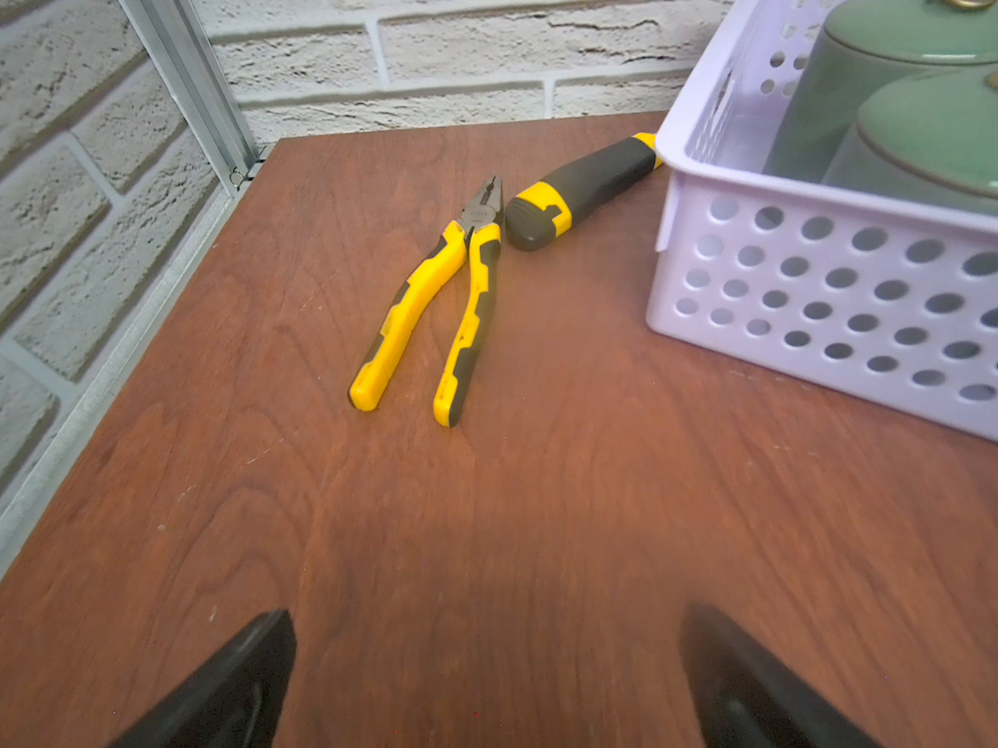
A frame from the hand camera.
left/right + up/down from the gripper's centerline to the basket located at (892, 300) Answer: Right: 5.4 inches, up: 1.8 inches.
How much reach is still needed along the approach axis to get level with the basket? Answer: Around 3.1 inches.
